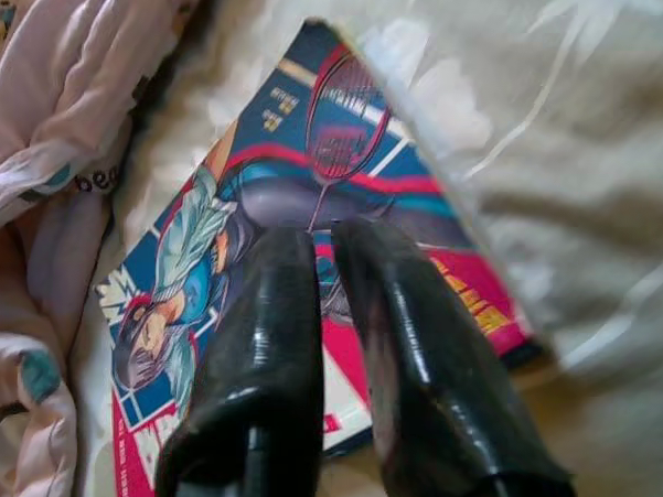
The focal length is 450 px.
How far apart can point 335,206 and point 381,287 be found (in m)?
0.086

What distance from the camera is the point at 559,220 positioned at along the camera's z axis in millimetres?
107

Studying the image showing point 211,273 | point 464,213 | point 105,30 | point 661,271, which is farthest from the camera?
point 105,30

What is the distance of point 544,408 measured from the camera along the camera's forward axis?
0.340ft

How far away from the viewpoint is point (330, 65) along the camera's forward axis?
0.565 feet

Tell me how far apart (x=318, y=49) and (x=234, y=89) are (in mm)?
95

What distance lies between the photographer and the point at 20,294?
304 mm

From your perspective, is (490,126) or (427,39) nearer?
(490,126)

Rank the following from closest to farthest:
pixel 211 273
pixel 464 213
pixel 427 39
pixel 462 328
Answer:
pixel 462 328 → pixel 464 213 → pixel 427 39 → pixel 211 273

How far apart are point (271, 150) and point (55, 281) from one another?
0.224 meters

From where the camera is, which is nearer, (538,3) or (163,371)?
(538,3)

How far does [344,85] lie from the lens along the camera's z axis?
166 millimetres

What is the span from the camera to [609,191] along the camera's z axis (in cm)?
10.2

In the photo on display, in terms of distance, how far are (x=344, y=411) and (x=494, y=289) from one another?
5.6cm

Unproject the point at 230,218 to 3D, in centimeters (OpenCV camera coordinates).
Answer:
(-4.6, -1.3, 19.8)

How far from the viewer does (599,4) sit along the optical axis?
0.116 meters

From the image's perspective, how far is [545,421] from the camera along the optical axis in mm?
103

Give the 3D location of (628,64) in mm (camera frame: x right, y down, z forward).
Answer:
(73, -45, 106)

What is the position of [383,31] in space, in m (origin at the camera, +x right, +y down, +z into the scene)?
(0.021, -0.088, 0.175)

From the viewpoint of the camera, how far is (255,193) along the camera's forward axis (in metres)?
0.188

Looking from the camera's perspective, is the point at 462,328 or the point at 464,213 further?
the point at 464,213

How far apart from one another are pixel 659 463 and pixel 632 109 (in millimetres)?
78

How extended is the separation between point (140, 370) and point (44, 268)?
153mm
